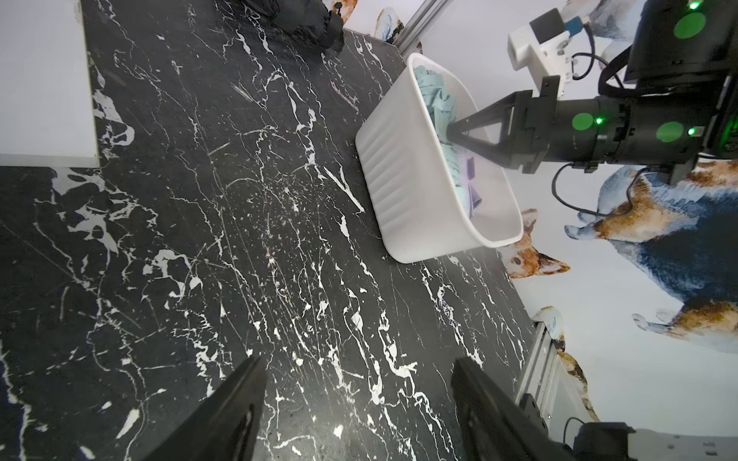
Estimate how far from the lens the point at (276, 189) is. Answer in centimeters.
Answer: approximately 29.3 cm
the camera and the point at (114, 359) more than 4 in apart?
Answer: yes
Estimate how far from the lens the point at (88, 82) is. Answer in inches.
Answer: approximately 8.1 in
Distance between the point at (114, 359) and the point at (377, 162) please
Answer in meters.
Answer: approximately 0.308 m
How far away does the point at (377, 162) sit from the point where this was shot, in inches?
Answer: approximately 13.9 in
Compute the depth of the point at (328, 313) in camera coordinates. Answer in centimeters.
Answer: approximately 28.1 cm
